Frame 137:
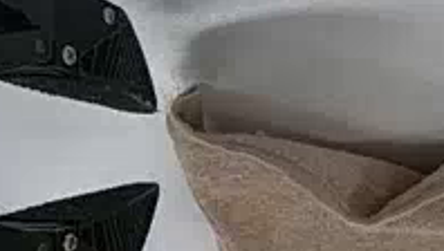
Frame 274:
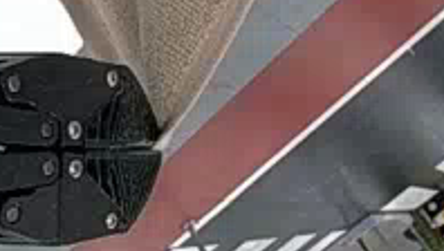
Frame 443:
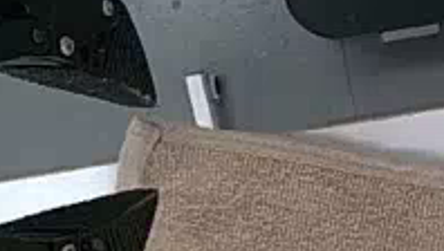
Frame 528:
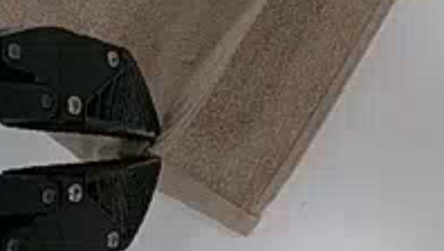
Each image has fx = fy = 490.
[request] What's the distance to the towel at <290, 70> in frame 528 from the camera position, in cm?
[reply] ~29.4 centimetres
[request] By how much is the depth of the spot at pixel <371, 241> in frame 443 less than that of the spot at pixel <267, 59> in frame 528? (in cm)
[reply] 9.5 centimetres
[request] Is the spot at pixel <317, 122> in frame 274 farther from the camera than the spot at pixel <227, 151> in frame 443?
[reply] yep
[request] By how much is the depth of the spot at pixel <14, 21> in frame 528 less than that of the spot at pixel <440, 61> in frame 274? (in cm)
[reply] 296.8 centimetres
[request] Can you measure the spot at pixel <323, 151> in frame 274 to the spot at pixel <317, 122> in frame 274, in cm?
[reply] ~54.0 centimetres
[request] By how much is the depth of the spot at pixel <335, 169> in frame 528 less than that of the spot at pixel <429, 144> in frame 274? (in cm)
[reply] 459.9 centimetres
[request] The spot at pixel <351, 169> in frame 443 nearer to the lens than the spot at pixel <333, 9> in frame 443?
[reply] yep
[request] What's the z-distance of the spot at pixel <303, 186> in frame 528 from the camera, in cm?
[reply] ~30.7 centimetres
